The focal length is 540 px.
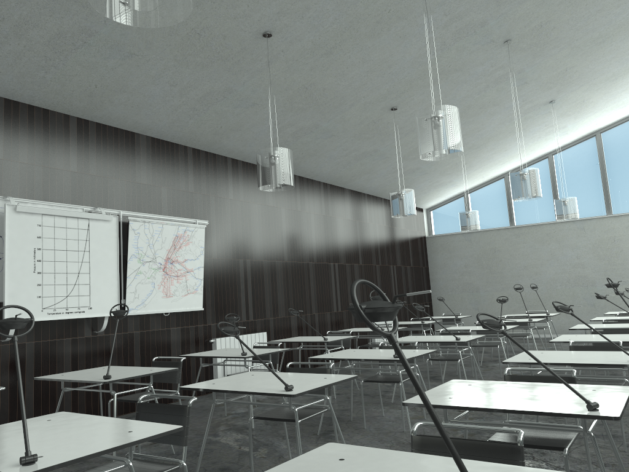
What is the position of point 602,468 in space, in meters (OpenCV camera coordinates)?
(1.18, 0.95, 2.22)

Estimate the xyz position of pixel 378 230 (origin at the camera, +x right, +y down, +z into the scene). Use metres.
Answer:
(1.35, -0.11, 11.59)

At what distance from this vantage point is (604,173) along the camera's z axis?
11818mm

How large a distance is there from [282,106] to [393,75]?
1510 millimetres

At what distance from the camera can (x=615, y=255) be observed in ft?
37.3

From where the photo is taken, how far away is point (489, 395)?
8.57ft

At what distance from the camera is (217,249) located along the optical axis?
7475 mm

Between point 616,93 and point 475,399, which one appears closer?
point 475,399

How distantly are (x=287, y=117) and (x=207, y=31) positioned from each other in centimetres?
219

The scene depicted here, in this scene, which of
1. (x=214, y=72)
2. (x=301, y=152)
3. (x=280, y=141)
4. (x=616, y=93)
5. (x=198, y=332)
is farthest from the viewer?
(x=616, y=93)

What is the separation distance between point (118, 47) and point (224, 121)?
1.98 m

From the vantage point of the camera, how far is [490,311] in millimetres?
12744

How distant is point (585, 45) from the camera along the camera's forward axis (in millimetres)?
7984

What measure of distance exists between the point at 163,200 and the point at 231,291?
1.62m

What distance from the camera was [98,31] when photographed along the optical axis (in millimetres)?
4895

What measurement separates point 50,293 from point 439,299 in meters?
7.16

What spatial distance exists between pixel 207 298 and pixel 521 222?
8407 mm

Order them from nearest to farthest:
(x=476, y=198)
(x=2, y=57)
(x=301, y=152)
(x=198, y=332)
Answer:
(x=2, y=57)
(x=198, y=332)
(x=301, y=152)
(x=476, y=198)

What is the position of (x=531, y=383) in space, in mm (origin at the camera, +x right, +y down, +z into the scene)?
(1146, 776, 2875)

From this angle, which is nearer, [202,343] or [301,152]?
[202,343]

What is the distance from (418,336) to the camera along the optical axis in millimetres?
6256

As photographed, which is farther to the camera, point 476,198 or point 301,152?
point 476,198

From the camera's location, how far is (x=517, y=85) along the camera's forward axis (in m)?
8.55
